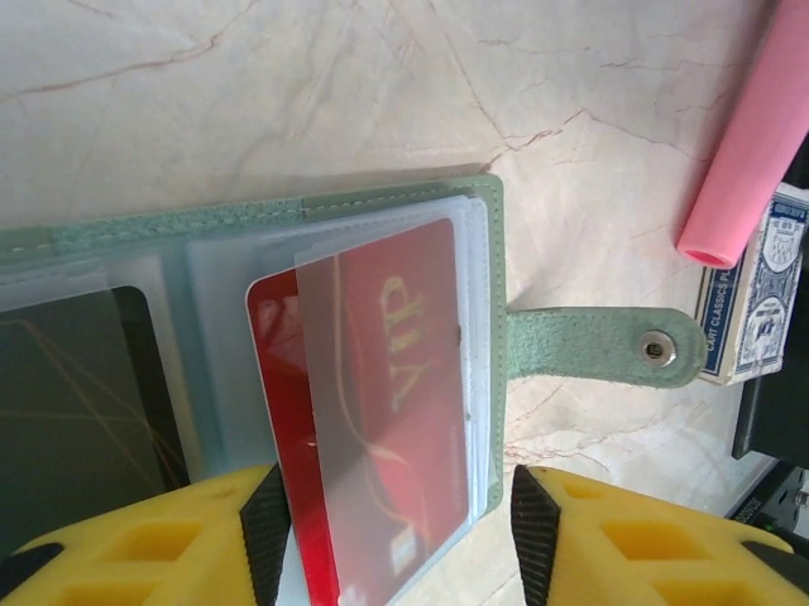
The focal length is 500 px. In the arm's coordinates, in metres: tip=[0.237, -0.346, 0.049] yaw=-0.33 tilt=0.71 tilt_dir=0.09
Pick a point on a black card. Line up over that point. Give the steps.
Black card: pixel (76, 404)
Spot straight below the gripper: (359, 463)
Error right in the image ≈ -0.048 m
Error up in the image ≈ 0.022 m
Image right, in the arm's axes = (cos(yaw), sin(yaw)) = (cos(-0.33), sin(-0.33)) = (0.946, -0.324)
Image up, in the arm's axes = (-sin(yaw), cos(yaw)) = (0.324, 0.946)
Move = error right × image right + error up × image up = -0.048 × (0.946, -0.324) + 0.022 × (0.324, 0.946) = (-0.038, 0.036) m
Target = tip + move = (0.237, -0.346) + (-0.038, 0.036) = (0.199, -0.310) m
Length of the move = √((-0.038)² + 0.036²) = 0.052 m
Lined up before the move (within 0.02 m)? 0.052 ≥ 0.02, so no
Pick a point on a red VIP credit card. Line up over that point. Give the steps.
Red VIP credit card: pixel (381, 380)
Spot straight below the gripper: (359, 463)
Error right in the image ≈ 0.006 m
Error up in the image ≈ 0.017 m
Image right, in the arm's axes = (cos(yaw), sin(yaw)) = (cos(-0.33), sin(-0.33)) = (0.946, -0.324)
Image up, in the arm's axes = (-sin(yaw), cos(yaw)) = (0.324, 0.946)
Move = error right × image right + error up × image up = 0.006 × (0.946, -0.324) + 0.017 × (0.324, 0.946) = (0.011, 0.014) m
Target = tip + move = (0.237, -0.346) + (0.011, 0.014) = (0.248, -0.332) m
Length of the move = √(0.011² + 0.014²) = 0.018 m
Lined up before the move (within 0.02 m)? 0.018 < 0.02, so yes
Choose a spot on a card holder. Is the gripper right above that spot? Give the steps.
Card holder: pixel (381, 208)
Spot straight below the gripper: (359, 463)
Error right in the image ≈ 0.017 m
Error up in the image ≈ 0.053 m
Image right, in the arm's axes = (cos(yaw), sin(yaw)) = (cos(-0.33), sin(-0.33)) = (0.946, -0.324)
Image up, in the arm's axes = (-sin(yaw), cos(yaw)) = (0.324, 0.946)
Move = error right × image right + error up × image up = 0.017 × (0.946, -0.324) + 0.053 × (0.324, 0.946) = (0.033, 0.045) m
Target = tip + move = (0.237, -0.346) + (0.033, 0.045) = (0.270, -0.301) m
Length of the move = √(0.033² + 0.045²) = 0.056 m
Lined up (within 0.02 m)? 0.056 ≥ 0.02, so no
